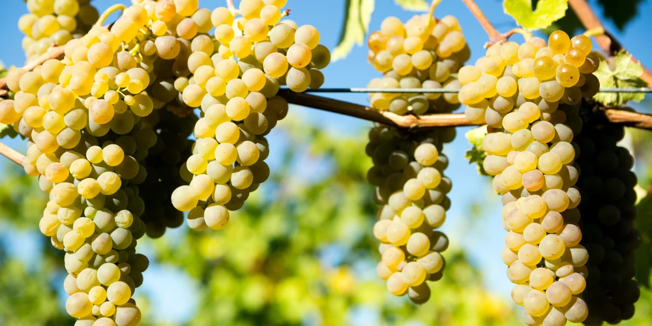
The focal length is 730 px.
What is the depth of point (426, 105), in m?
0.464
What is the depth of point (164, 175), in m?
0.443
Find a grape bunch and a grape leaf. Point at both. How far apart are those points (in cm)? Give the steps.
Grape bunch: at (410, 207), depth ≈ 44.8 cm
Grape leaf: at (620, 79), depth ≈ 48.3 cm
Offset across the image ≈ 16.4 cm
Depth offset = 48.3 - 44.8 = 3.5 cm
Distance = √(offset across the image² + depth offset²) = √(16.4² + 3.5²) = 16.8 cm
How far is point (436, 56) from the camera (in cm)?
48.6
